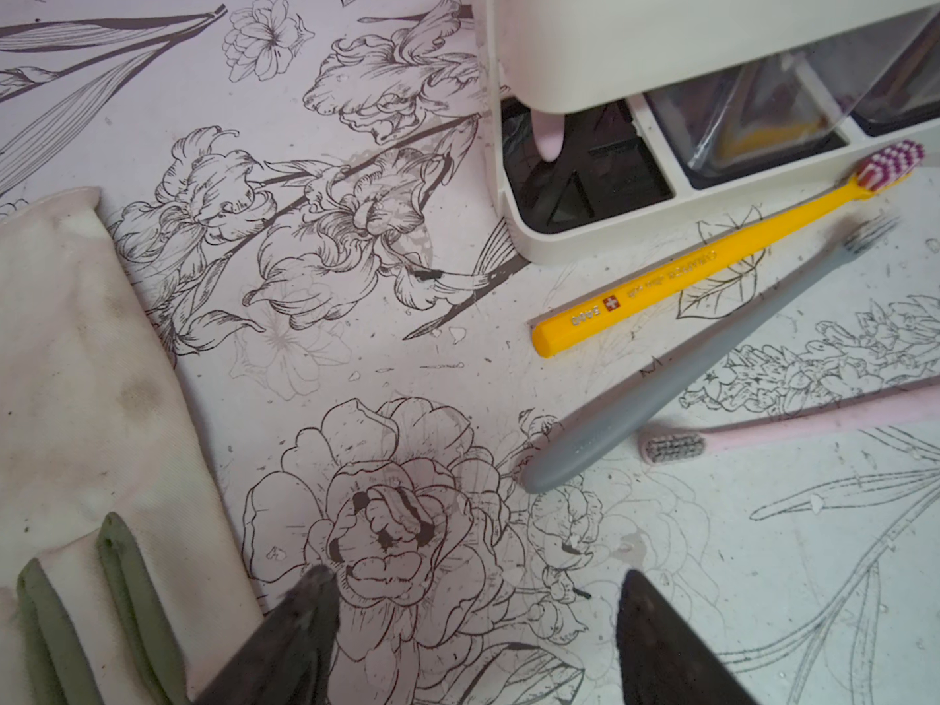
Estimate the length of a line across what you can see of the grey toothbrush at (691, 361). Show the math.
Physical span ≈ 18.0 cm
Edges: (525, 486), (883, 218)
Apparent span = √((883 − 525)² + (486 − 218)²) = 447 px
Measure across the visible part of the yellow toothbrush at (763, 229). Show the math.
Physical span ≈ 17.9 cm
Edges: (534, 345), (922, 149)
Apparent span = √((922 − 534)² + (345 − 149)²) = 435 px
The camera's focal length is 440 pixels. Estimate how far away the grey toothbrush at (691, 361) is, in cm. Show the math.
Distance from the camera = focal length × physical span ÷ apparent span = 440 × 18.0 ÷ 447 = 17.7 cm
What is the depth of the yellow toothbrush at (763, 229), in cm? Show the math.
Distance from the camera = focal length × physical span ÷ apparent span = 440 × 17.9 ÷ 435 = 18.1 cm
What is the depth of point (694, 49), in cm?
12.2
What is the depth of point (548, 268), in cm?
20.3
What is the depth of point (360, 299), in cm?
20.5
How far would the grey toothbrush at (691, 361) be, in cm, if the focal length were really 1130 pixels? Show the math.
Distance from the camera = focal length × physical span ÷ apparent span = 1130 × 18.0 ÷ 447 = 45.5 cm
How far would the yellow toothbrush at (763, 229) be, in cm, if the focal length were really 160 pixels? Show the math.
Distance from the camera = focal length × physical span ÷ apparent span = 160 × 17.9 ÷ 435 = 6.6 cm
